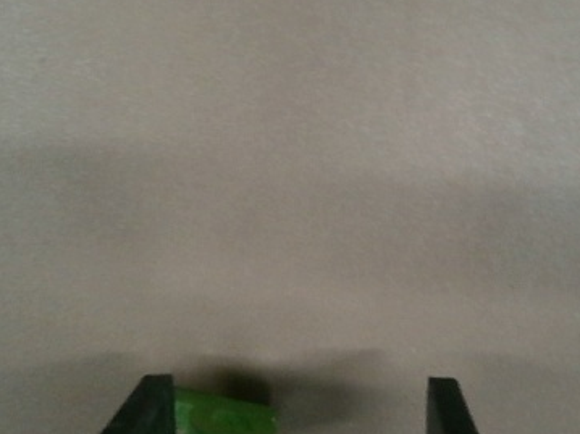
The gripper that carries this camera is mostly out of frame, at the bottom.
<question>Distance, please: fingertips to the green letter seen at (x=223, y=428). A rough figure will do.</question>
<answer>2 cm, roughly.</answer>
